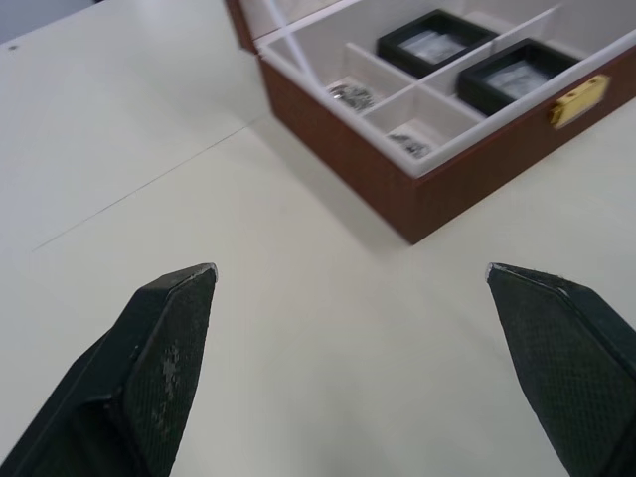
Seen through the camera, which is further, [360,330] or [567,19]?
[567,19]

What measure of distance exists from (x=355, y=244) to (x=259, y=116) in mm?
155

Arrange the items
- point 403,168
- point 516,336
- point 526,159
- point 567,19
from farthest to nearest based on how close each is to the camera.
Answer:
point 567,19 > point 526,159 > point 403,168 > point 516,336

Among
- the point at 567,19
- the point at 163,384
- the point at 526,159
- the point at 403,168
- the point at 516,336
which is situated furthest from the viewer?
the point at 567,19

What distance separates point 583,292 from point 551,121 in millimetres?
182

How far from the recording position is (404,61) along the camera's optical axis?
0.999 feet

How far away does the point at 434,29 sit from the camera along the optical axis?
0.33 meters

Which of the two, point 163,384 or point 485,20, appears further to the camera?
point 485,20

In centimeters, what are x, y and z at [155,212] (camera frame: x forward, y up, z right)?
(28.2, 1.9, -11.6)

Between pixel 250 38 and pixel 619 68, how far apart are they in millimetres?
234

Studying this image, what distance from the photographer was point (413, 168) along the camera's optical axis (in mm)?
186

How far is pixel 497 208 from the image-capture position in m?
0.23

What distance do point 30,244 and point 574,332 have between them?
334 millimetres

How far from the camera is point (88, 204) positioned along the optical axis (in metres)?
0.30

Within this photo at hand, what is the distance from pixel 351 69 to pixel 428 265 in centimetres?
18.0

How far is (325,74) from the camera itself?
0.30 metres

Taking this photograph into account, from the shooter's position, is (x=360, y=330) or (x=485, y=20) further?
(x=485, y=20)

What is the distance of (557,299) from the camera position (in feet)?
0.24

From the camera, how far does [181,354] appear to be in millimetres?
76

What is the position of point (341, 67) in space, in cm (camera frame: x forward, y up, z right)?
(31.0, 13.5, 1.9)

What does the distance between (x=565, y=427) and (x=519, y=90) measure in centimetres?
26.6

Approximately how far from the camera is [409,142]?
26.6 centimetres

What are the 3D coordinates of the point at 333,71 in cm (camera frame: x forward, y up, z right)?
(30.8, 13.1, 1.3)
